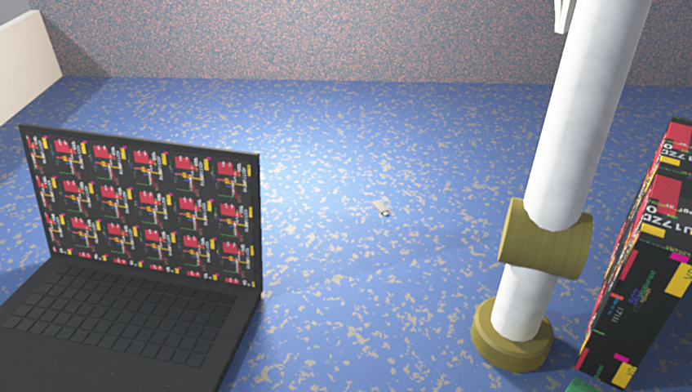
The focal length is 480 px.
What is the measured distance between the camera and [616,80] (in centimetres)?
40.3

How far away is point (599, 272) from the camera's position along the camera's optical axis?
27.55 inches

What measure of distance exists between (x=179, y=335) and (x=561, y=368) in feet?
1.505

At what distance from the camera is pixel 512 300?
53.0 cm

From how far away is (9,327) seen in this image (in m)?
0.594

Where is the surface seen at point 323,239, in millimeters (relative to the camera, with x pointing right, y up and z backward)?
(-35, -68, -750)

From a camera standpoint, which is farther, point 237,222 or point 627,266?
point 237,222

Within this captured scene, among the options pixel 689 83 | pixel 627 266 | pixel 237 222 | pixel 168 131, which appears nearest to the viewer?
pixel 627 266

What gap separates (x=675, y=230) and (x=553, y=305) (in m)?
0.224

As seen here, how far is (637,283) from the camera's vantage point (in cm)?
47.2

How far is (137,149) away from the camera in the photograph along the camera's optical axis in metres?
0.592

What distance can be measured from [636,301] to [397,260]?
317mm

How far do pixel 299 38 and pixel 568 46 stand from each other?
2.828ft

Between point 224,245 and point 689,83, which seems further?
point 689,83

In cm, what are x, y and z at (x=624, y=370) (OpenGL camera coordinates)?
(30.7, -19.2, -53.2)

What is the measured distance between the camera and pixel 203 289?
2.130 ft

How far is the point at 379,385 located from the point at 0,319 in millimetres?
478

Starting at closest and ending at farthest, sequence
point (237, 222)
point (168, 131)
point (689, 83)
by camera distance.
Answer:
point (237, 222), point (168, 131), point (689, 83)

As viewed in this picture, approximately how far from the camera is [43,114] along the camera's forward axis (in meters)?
1.075

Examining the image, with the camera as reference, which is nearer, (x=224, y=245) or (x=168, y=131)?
(x=224, y=245)

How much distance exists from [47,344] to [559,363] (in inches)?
24.08

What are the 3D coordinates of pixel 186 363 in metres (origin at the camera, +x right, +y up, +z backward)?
(-0.184, -0.194, -0.558)

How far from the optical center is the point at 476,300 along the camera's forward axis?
65.4 centimetres
